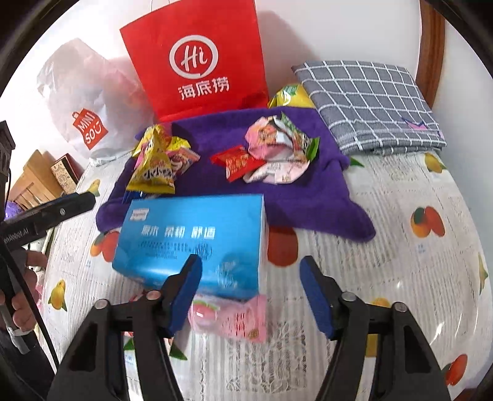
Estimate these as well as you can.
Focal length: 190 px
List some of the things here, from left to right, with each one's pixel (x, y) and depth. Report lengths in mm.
yellow snack bag: [154, 174]; 224 mm
blue tissue box: [157, 237]; 160 mm
yellow snack bag: [160, 130]; 270 mm
yellow snack bag: [176, 142]; 294 mm
pink snack packet: [181, 159]; 273 mm
pink snack package: [225, 317]; 143 mm
red snack packet: [237, 162]; 241 mm
pink snack package: [267, 141]; 203 mm
pink snack packet: [275, 173]; 226 mm
yellow snack bag: [295, 95]; 303 mm
purple towel: [319, 200]; 185 mm
gray checkered folded cloth: [368, 107]; 272 mm

